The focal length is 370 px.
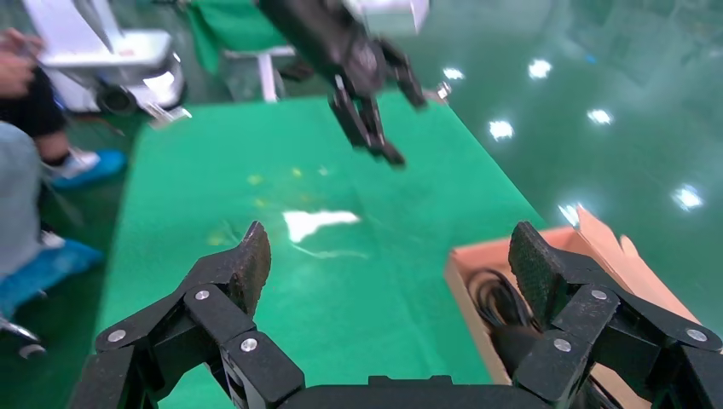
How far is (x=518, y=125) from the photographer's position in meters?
2.15

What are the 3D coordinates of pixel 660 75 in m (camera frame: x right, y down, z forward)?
(2.098, -0.945, 2.606)

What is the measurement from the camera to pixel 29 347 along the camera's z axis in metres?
1.20

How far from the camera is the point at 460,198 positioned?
0.59 meters

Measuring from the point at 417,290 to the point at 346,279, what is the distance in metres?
0.09

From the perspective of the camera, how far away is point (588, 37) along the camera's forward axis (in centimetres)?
316.3

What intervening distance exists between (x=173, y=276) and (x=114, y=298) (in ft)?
0.22

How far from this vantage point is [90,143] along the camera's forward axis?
195.6 centimetres

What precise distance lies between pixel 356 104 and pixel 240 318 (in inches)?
11.05

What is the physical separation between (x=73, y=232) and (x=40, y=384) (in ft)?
2.12

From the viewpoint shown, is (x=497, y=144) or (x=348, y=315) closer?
(x=348, y=315)

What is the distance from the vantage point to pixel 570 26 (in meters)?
3.32

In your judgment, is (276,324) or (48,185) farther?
(48,185)

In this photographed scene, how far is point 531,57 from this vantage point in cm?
282.7

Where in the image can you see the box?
(464, 275)

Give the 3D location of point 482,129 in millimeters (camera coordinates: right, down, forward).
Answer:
(674, -450, 2118)

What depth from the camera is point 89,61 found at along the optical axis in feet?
6.20

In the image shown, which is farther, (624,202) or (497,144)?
(497,144)
